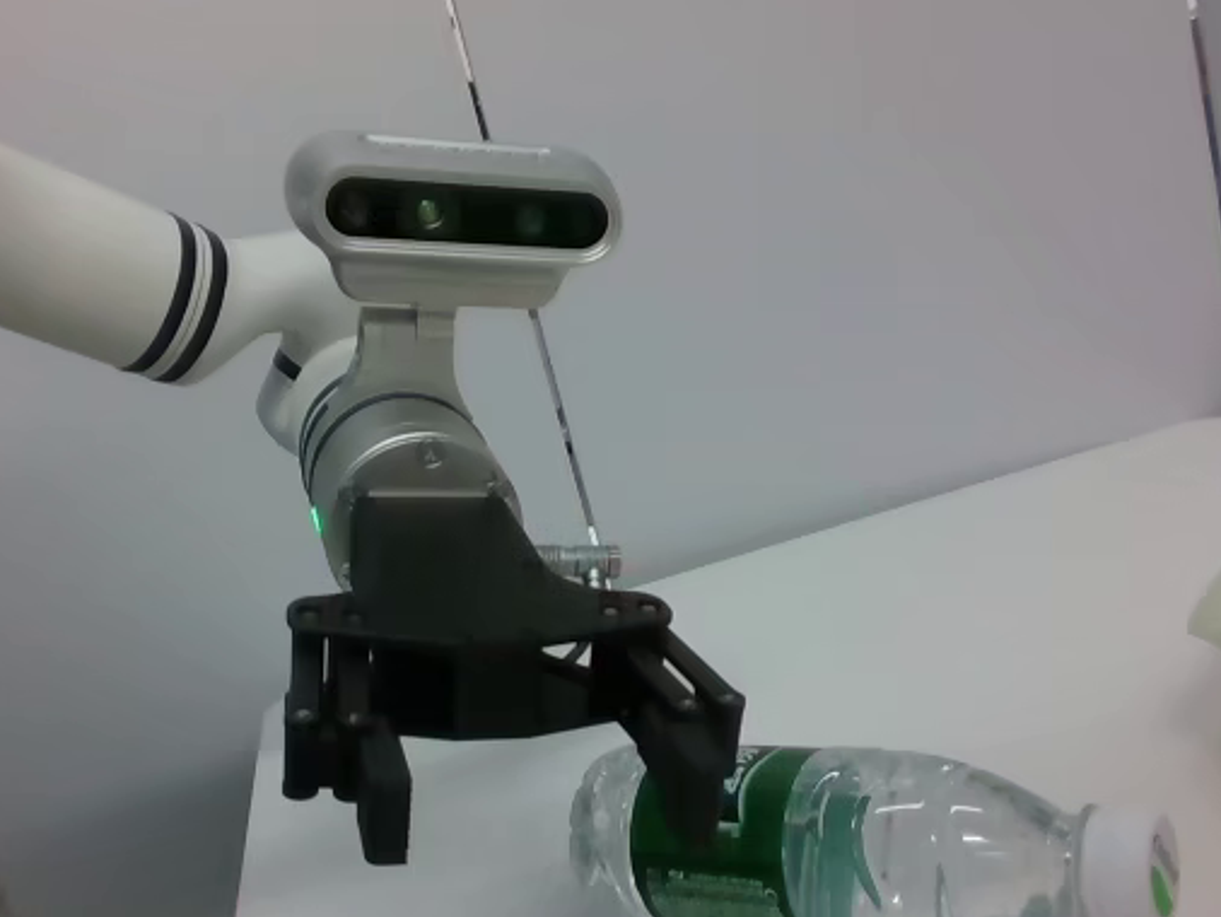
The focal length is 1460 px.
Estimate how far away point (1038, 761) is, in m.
0.524
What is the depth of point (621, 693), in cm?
38.2
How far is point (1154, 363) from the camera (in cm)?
87.1
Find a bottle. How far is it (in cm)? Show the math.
Location: (874, 857)
Opposite edges: (571, 836), (1178, 877)
Size in pixels = sqrt((1178 - 571)^2 + (877 - 836)^2) = 608 px
Real size ≈ 18.1 cm
Distance from the camera = focal length * real size / size in pixels = 1460 * 18.1 / 608 = 43.5 cm
